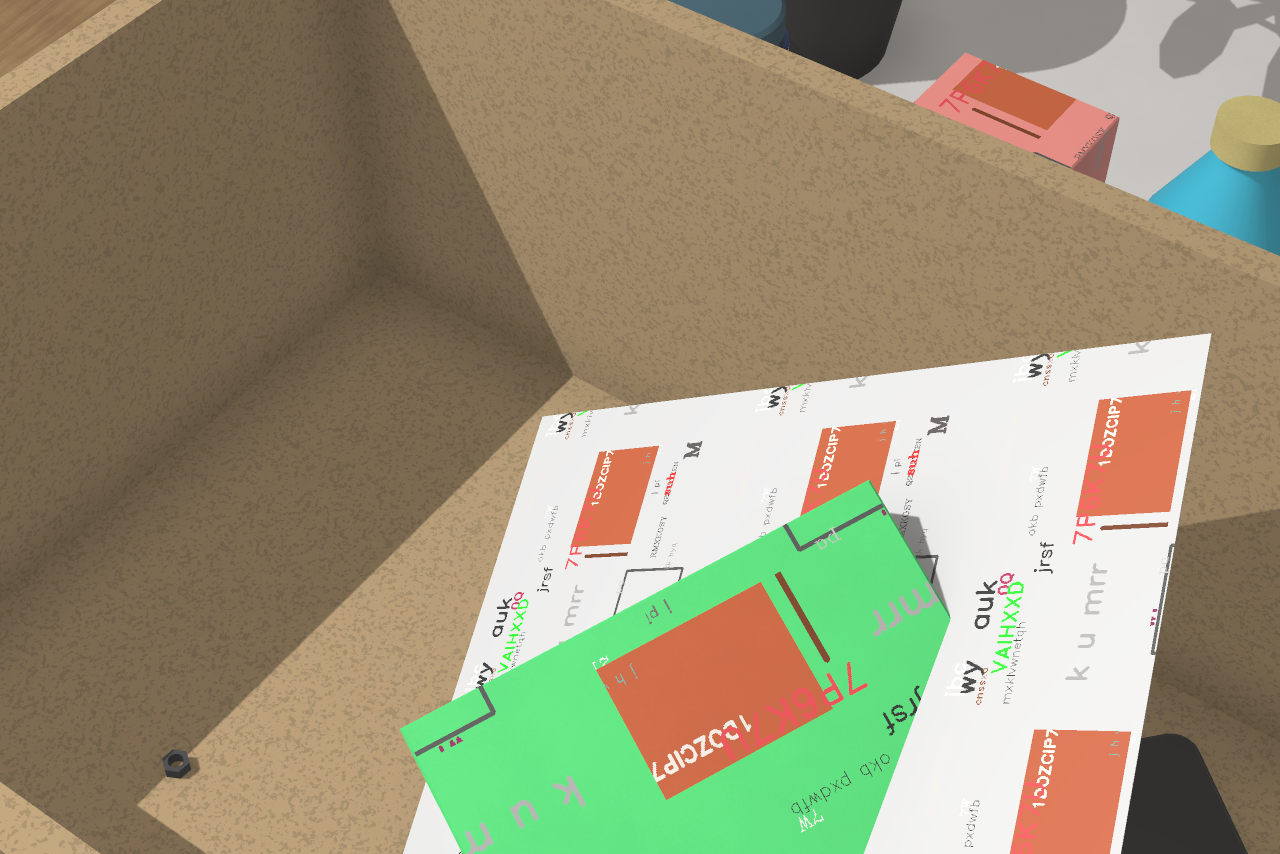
Taking the spot at (585, 644) as the reference, the spot at (178, 482) is farther away by 25.4 cm.
Taking the spot at (1270, 676) as the reference, the spot at (207, 459) is farther away by 11.9 cm.
Taking the spot at (520, 54) as the reference, the spot at (848, 67) is farther away by 26.1 cm.
From the viewpoint of this photo, the nut at (174, 758) is 78.0 cm away.
From the viewpoint of this photo, the spot at (316, 63) is 85.3 cm away.
